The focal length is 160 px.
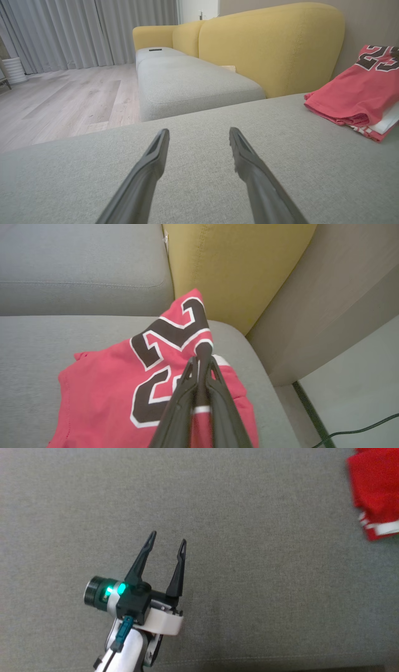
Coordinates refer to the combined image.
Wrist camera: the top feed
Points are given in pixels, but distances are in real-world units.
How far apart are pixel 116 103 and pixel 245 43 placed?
1.195 m

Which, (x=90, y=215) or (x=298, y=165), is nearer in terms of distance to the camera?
(x=90, y=215)

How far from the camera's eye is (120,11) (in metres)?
2.965

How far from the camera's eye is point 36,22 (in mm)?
2563

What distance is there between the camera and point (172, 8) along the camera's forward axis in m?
3.269

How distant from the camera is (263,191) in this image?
0.062m

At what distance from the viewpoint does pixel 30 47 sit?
266.8 cm

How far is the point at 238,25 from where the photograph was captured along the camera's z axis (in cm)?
92.7

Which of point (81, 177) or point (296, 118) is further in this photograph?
point (296, 118)

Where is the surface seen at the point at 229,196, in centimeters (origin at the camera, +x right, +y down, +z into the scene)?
(3.7, 10.4, 18.5)

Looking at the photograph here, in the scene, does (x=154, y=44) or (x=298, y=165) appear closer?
(x=298, y=165)

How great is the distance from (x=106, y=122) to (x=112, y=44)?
2717 mm

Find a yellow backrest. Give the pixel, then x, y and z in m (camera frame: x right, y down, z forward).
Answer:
(267, 46), at (0.317, -0.306, 0.726)

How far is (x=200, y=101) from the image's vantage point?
61.5 cm

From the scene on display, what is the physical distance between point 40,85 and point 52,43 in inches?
48.49

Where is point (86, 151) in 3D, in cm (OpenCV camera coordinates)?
(-21.1, 7.3, 27.8)

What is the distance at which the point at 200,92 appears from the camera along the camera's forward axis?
63.4cm

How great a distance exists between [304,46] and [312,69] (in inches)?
4.81
